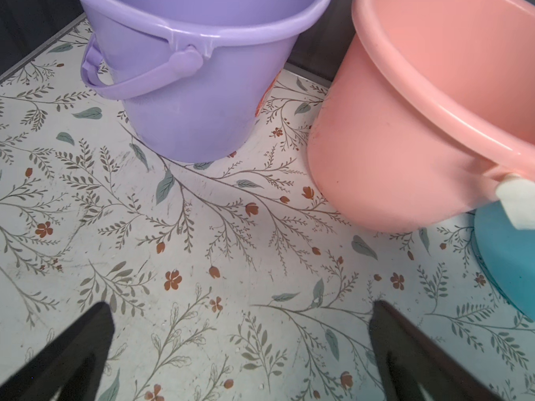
My fingers vs the pink bucket near <473, 96>: how far apart, left to right, in millimeters?
Answer: 246 millimetres to the right
What is the remaining forward travel for the fingers to reach the purple bucket near <201, 0>, in millimeters?
Answer: 290 millimetres
Right or left: which way to slide the gripper toward the white handle?
Answer: right
Which horizontal and vertical shift centers the end effector on the purple bucket near <201, 0>, in millimeters?
Answer: 44 millimetres to the left, 106 millimetres up
Given the wrist camera frame, should the end effector be moved up or down to point directly at the pink bucket near <473, 96>?
Answer: up
